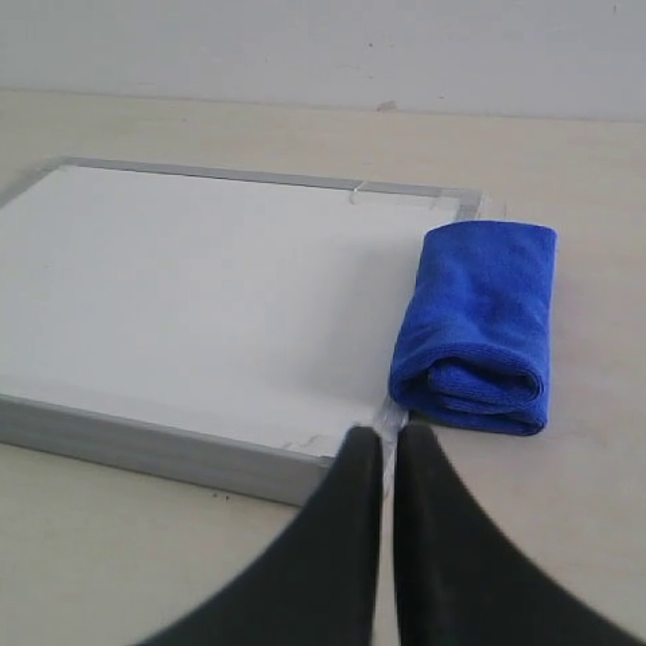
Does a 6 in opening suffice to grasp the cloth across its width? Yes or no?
yes
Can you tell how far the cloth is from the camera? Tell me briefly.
The camera is 14.3 in from the cloth.
